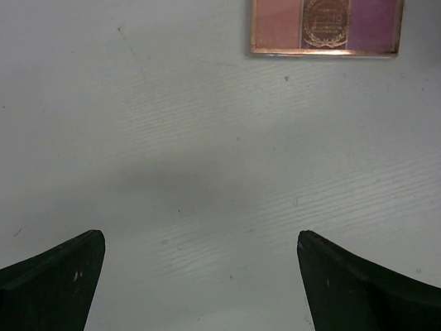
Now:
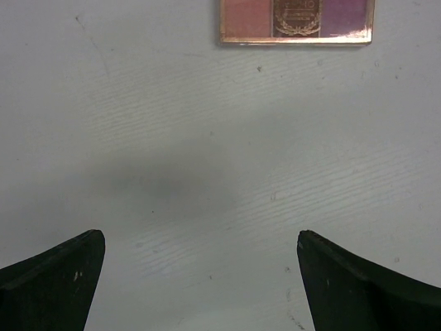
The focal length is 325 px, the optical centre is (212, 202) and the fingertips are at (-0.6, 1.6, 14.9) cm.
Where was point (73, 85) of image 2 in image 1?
[111, 90]
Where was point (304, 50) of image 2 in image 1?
[331, 61]
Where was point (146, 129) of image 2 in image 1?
[176, 132]
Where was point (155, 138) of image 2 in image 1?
[184, 141]
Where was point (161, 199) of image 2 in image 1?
[187, 200]
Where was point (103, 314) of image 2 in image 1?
[126, 308]
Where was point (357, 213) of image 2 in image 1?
[378, 221]
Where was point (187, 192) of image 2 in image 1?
[212, 194]
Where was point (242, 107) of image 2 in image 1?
[268, 114]
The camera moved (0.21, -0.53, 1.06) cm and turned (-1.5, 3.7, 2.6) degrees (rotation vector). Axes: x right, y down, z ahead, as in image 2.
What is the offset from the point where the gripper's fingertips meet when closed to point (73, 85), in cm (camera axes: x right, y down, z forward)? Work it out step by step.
Match in image 1: (111, 90)
Lens distortion: small
With the camera's turn undone = (111, 90) rotated by (1.5, -3.7, -2.6) degrees = (81, 83)
Shift in x = 81 − 73 = 8 px, too small to triangulate
Depth ≈ 21.7 cm
Right of the camera = (x − centre x) × depth ÷ focal length = (73 − 212) × 21.7 ÷ 325 = -9.3 cm
Down from the camera = (y − centre y) × depth ÷ focal length = (85 − 202) × 21.7 ÷ 325 = -7.8 cm
Offset = (right, down, depth) − fingertips = (-9.3, -7.8, 21.7) − (-0.6, 1.6, 14.9) = (-8.7, -9.4, 6.8) cm
Between the fingers? no
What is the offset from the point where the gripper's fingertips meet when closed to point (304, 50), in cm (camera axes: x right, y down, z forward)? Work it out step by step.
Match in image 1: (331, 61)
Lens distortion: small
With the camera's turn undone = (331, 61) rotated by (1.5, -3.7, -2.6) degrees = (302, 49)
Shift in x = 302 − 304 = -2 px, too small to triangulate
Depth ≈ 22.2 cm
Right of the camera ≈ 6.4 cm
Down from the camera ≈ -10.5 cm
Offset = (right, down, depth) − fingertips = (6.4, -10.5, 22.2) − (-0.6, 1.6, 14.9) = (7.0, -12.1, 7.3) cm
Between the fingers? no
